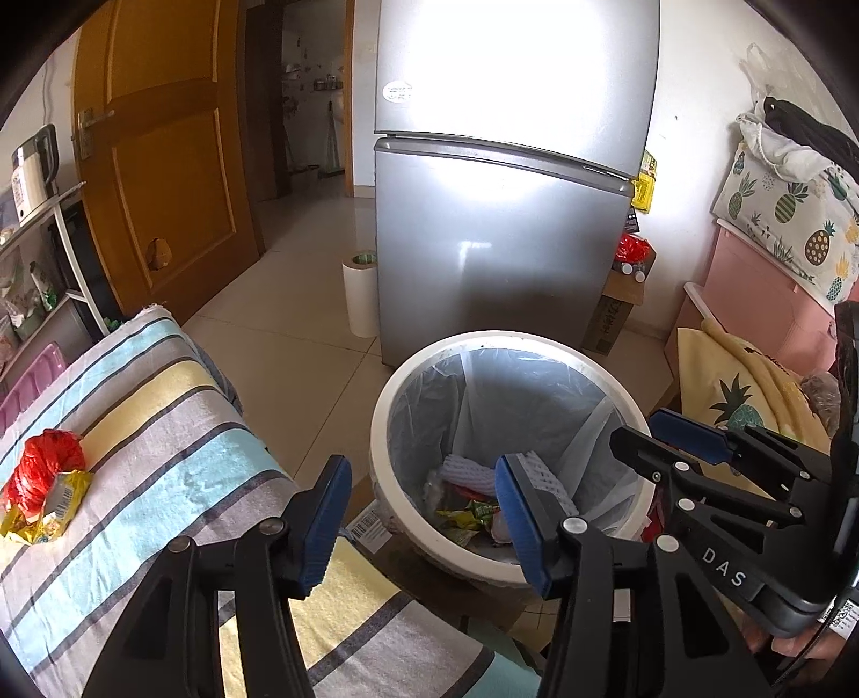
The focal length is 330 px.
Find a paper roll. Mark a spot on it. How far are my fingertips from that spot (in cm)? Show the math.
Where the fingertips would meet: pixel (425, 461), depth ≈ 13.1 cm
Paper roll: pixel (359, 267), depth ≈ 86.8 cm
Ahead = object depth − fingertip depth = 86.8 − 13.1 = 73.7 cm
Right of the fingertips ≈ -18.4 cm
Down from the fingertips ≈ -33.4 cm
Straight-line distance = √(ahead² + right² + down²) = √(73.7² + (-18.4)² + (-33.4)²) = 83.0 cm
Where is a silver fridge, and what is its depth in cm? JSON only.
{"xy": [514, 112], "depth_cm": 39.2}
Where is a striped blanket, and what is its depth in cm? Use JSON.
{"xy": [174, 459], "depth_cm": 16.5}
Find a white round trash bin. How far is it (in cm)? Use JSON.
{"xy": [478, 396], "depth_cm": 35.6}
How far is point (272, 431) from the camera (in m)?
0.777
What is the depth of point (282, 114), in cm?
193.7
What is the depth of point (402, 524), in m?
0.194
